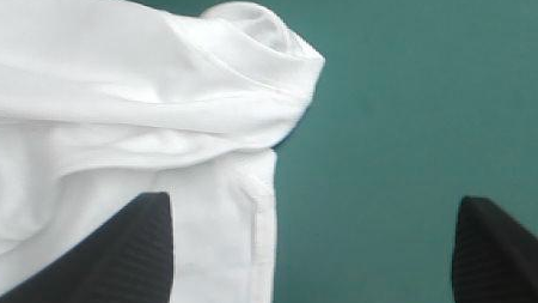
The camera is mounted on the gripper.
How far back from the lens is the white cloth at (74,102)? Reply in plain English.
Roughly 30.1 centimeters.
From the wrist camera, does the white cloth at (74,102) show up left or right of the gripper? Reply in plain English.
The white cloth at (74,102)? left.
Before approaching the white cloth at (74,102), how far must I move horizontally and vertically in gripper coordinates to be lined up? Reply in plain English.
Shift 12.0 centimeters left and 4.3 centimeters down.
